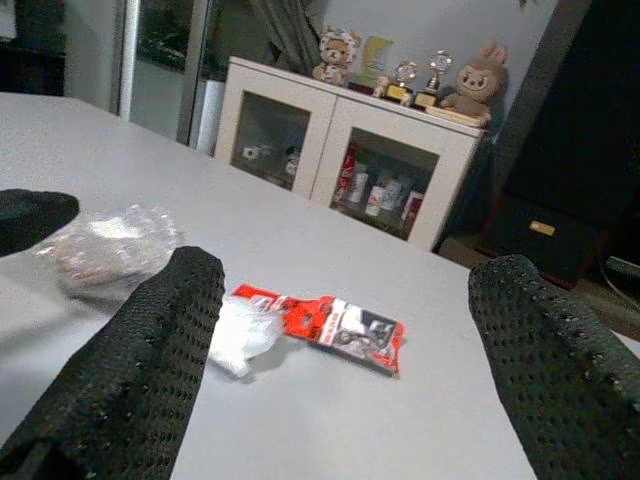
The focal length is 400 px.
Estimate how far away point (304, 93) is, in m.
1.037
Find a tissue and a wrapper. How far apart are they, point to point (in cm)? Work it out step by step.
Tissue: at (240, 335), depth: about 28.1 cm
Wrapper: at (335, 323), depth: about 35.9 cm
Gap in the image plane: about 6.9 cm
Depth gap = 35.9 - 28.1 = 7.8 cm
Distance = sqrt(gap in the image plane^2 + depth gap^2) = sqrt(6.9^2 + 7.8^2) = 10.4 cm
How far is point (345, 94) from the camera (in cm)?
99.4
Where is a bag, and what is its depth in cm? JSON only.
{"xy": [104, 250], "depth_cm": 30.2}
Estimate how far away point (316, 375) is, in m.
0.301
